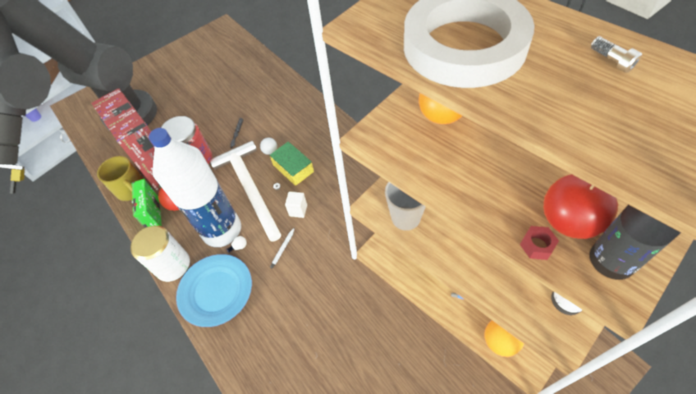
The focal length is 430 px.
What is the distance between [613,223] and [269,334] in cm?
61.3

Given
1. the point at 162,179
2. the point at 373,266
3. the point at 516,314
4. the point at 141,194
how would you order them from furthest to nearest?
the point at 141,194, the point at 373,266, the point at 162,179, the point at 516,314

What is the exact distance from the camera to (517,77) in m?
0.385

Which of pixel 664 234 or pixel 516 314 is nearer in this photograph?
pixel 664 234

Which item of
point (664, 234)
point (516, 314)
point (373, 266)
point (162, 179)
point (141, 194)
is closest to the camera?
point (664, 234)

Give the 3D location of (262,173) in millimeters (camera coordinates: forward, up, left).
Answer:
(1031, 56, 204)

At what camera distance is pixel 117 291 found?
1670 mm

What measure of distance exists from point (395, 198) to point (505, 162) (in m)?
0.201

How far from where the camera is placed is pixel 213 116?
1.149 m

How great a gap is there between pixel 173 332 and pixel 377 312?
41.07 inches

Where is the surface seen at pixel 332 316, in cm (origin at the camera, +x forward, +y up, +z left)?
(82.7, -22.8, 2.9)

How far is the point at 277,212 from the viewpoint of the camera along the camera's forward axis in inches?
38.08

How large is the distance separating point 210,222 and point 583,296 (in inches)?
25.77

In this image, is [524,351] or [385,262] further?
[385,262]

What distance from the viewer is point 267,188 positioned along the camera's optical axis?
3.299ft

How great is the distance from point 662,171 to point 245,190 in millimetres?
811

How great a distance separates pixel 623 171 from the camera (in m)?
0.322

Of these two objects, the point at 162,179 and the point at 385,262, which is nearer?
the point at 162,179

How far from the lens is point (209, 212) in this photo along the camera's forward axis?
2.717ft

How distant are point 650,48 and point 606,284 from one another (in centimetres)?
23.4

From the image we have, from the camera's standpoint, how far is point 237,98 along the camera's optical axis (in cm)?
118.0

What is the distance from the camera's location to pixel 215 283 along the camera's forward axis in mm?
880

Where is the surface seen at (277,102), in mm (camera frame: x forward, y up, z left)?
(1160, 254, 188)
